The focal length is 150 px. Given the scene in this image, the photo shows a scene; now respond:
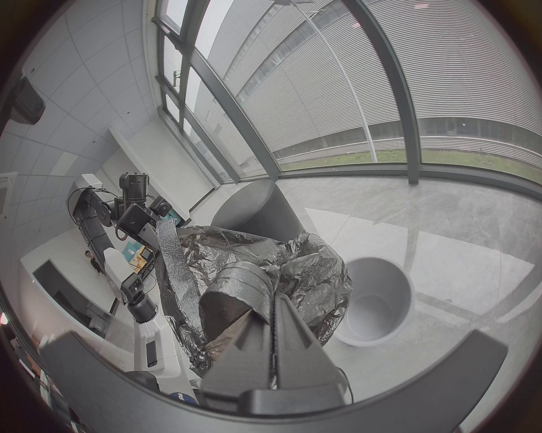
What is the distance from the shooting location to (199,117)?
6.479ft

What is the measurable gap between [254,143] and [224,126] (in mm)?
678

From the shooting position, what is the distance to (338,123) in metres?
0.822

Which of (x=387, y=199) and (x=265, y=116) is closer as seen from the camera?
(x=387, y=199)

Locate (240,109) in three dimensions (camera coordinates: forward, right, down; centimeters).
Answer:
(129.1, -31.1, -111.6)

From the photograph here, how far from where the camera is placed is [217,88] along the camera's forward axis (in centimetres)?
111.5

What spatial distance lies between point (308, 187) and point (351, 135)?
0.538m

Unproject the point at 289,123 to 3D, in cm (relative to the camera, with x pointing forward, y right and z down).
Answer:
(110.3, 15.5, -79.0)

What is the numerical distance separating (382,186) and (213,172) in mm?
3563

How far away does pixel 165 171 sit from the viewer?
2964mm

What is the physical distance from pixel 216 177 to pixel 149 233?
144.87 inches

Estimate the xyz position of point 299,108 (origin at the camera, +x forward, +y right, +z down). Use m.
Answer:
(0.920, 0.215, -0.809)

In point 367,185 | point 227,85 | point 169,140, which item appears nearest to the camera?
point 367,185

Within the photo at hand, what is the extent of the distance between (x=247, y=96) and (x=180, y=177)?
9.536 ft

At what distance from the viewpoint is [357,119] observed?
71.0 centimetres

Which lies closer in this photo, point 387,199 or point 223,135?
point 387,199

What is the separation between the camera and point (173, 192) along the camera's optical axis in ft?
10.298

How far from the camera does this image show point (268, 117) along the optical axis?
118.9 centimetres

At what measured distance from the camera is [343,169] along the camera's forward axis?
1.025 meters

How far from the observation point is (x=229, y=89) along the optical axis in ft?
3.824

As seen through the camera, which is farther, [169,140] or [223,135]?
[169,140]

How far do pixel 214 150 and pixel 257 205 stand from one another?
2518mm

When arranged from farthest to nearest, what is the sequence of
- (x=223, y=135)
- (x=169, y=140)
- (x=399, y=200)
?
(x=169, y=140), (x=223, y=135), (x=399, y=200)
